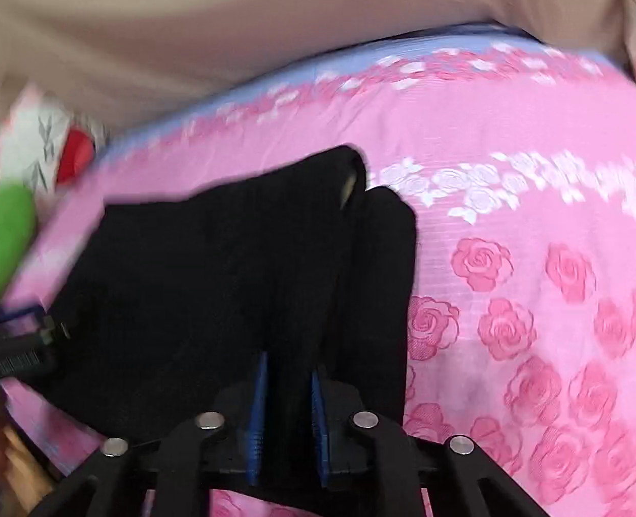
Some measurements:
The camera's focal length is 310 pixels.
> How far into the scene is the spot at pixel (376,445), counting from the camera?
66 millimeters
> Could you estimate how far the spot at pixel (281,480) is from the camera?
98 millimeters
> Find the difference in distance from the camera, the spot at pixel (442,66) versus the spot at pixel (371,155).
90 millimeters
> Can you tell how far the spot at pixel (378,297) is from the camera?
145 millimeters
> What depth would a depth sensor at the camera report for the spot at pixel (339,417)?
79 millimeters
> Next, the distance between the spot at pixel (371,155) and the spot at pixel (22,299).
566 millimeters
